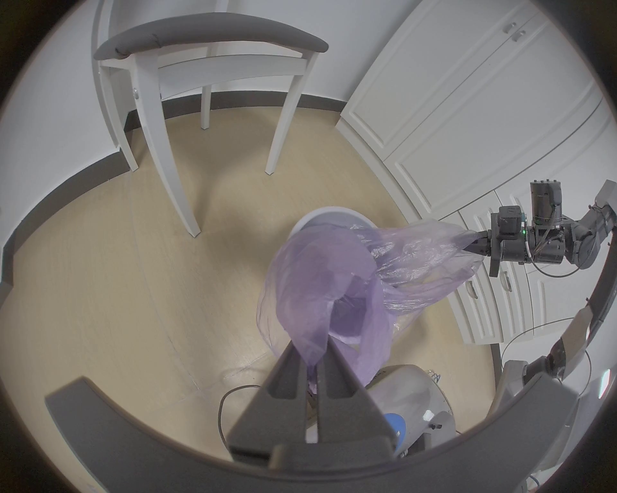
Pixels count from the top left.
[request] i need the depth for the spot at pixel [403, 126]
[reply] 595 millimeters
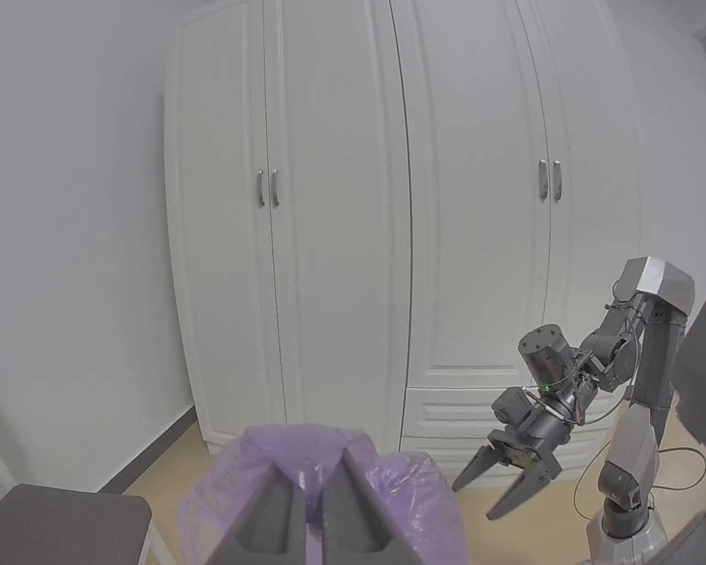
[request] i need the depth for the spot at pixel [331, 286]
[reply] 820 millimeters
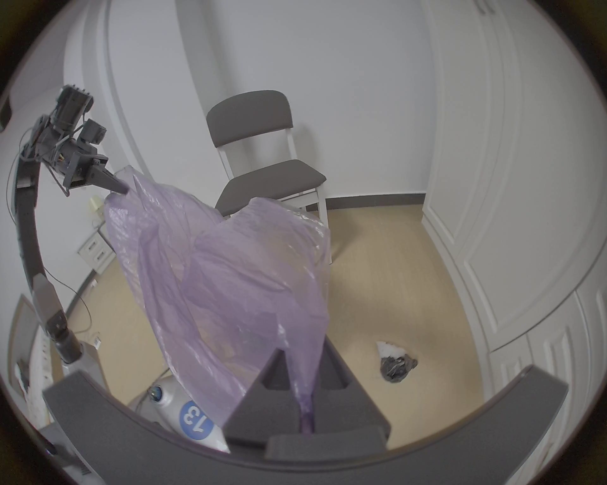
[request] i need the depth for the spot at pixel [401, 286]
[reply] 627 millimeters
